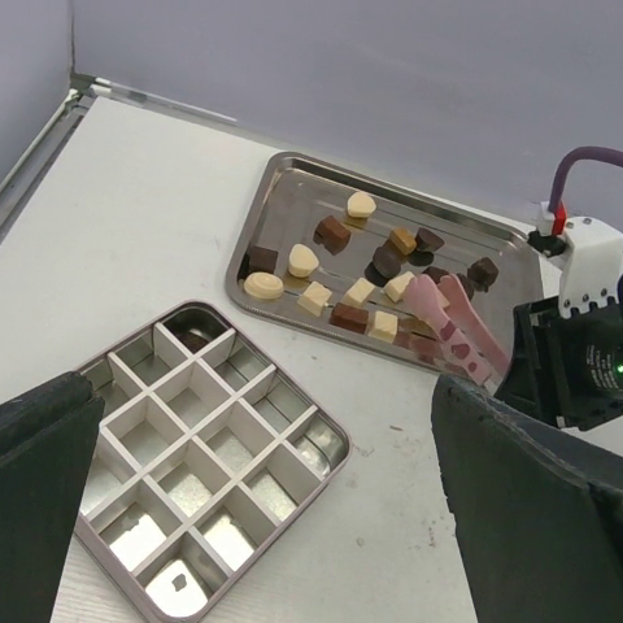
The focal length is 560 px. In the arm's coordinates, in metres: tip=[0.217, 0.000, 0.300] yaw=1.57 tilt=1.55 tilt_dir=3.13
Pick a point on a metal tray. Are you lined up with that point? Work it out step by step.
Metal tray: at (214, 396)
Spot straight below the gripper: (165, 605)
Error right in the picture: about 0.017 m
Error up in the picture: about 0.145 m
Picture right, in the arm's axes = (cos(yaw), sin(yaw)) = (cos(1.57), sin(1.57)) = (0.001, 1.000)
Picture up, in the arm's axes = (-sin(yaw), cos(yaw)) = (-1.000, 0.001)
Move = error right * picture right + error up * picture up = 0.017 * (0.001, 1.000) + 0.145 * (-1.000, 0.001) = (-0.145, 0.017) m
Goal = tip + move = (0.217, 0.000) + (-0.145, 0.017) = (0.072, 0.017) m
Distance to move = sqrt((-0.145)^2 + 0.017^2) = 0.146 m
Lined up (within 0.02 m)? 0.146 >= 0.02, so no
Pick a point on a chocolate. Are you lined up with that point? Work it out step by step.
Chocolate: at (348, 318)
Spot straight below the gripper: (165, 605)
Error right in the picture: about 0.143 m
Error up in the picture: about 0.261 m
Picture right, in the arm's axes = (cos(yaw), sin(yaw)) = (cos(1.57), sin(1.57)) = (0.001, 1.000)
Picture up, in the arm's axes = (-sin(yaw), cos(yaw)) = (-1.000, 0.001)
Move = error right * picture right + error up * picture up = 0.143 * (0.001, 1.000) + 0.261 * (-1.000, 0.001) = (-0.261, 0.143) m
Goal = tip + move = (0.217, 0.000) + (-0.261, 0.143) = (-0.044, 0.143) m
Distance to move = sqrt((-0.261)^2 + 0.143^2) = 0.298 m
Lined up (within 0.02 m)? 0.298 >= 0.02, so no
